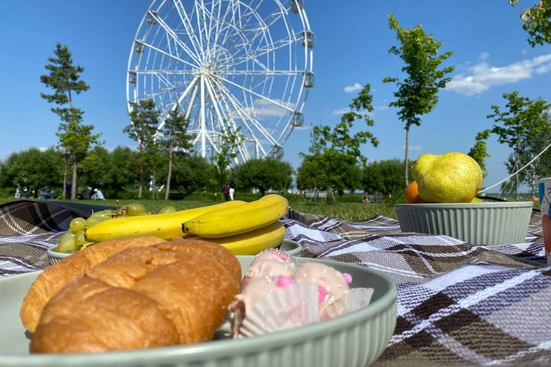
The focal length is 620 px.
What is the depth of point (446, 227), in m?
0.79
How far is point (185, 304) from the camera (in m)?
0.36
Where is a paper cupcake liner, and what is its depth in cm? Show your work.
Location: (280, 311)
Edges: (234, 330), (317, 296)
Size in the image = sqrt((317 - 234)^2 + (330 - 296)^2) = 90 px
Actual size: about 5.2 cm
Depth = focal length * actual size / size in the image = 620 * 5.2 / 90 = 35.8 cm
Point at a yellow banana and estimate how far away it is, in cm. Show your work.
Location: (151, 224)
Edges: (85, 235), (245, 203)
Size in the image = sqrt((245 - 85)^2 + (235 - 203)^2) = 163 px
Actual size: about 15.0 cm
Depth = focal length * actual size / size in the image = 620 * 15.0 / 163 = 57.1 cm
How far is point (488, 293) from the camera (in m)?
0.48
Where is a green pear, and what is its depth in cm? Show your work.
Location: (447, 178)
Edges: (411, 175), (481, 180)
Size in the image = sqrt((481 - 411)^2 + (180 - 175)^2) = 70 px
Actual size: about 8.8 cm
Depth = focal length * actual size / size in the image = 620 * 8.8 / 70 = 77.9 cm
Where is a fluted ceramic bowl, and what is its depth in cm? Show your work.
Location: (469, 221)
Edges: (398, 217), (527, 223)
Size in the image = sqrt((527 - 398)^2 + (223 - 217)^2) = 129 px
Actual size: about 16.3 cm
Depth = focal length * actual size / size in the image = 620 * 16.3 / 129 = 78.3 cm
